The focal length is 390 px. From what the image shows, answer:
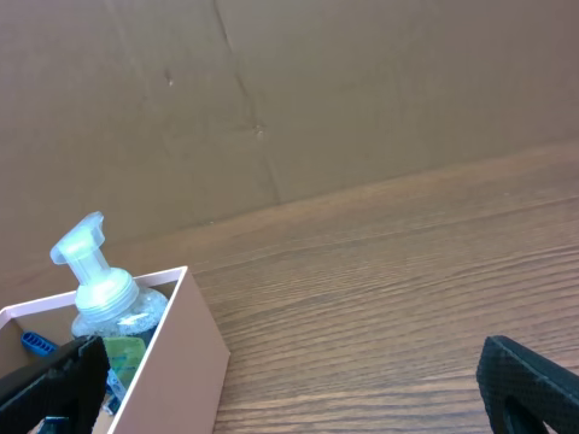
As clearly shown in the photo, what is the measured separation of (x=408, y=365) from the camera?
1.000 feet

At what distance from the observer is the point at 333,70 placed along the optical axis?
546 millimetres

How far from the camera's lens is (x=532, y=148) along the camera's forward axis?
56.7cm

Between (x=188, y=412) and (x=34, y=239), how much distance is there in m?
0.590

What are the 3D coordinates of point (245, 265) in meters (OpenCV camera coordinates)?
(-0.057, 0.063, 0.508)

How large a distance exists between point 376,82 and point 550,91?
0.240m

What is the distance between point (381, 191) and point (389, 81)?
0.513 ft

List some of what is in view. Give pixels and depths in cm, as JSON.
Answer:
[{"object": "box", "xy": [176, 350], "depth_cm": 27.7}]

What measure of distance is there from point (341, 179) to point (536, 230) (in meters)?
0.287

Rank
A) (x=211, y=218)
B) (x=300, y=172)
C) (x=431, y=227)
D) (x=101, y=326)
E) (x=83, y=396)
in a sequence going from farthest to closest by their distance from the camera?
(x=211, y=218), (x=300, y=172), (x=431, y=227), (x=101, y=326), (x=83, y=396)

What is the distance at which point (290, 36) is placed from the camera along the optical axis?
52.9 centimetres

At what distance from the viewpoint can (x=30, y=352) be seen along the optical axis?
14.32 inches

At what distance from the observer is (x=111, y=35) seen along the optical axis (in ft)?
1.775

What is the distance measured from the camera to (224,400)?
12.78 inches

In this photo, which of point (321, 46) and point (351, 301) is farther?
point (321, 46)

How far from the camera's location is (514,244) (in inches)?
15.59

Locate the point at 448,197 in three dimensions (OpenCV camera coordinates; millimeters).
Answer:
(209, -26, 516)

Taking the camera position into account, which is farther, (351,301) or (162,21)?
(162,21)
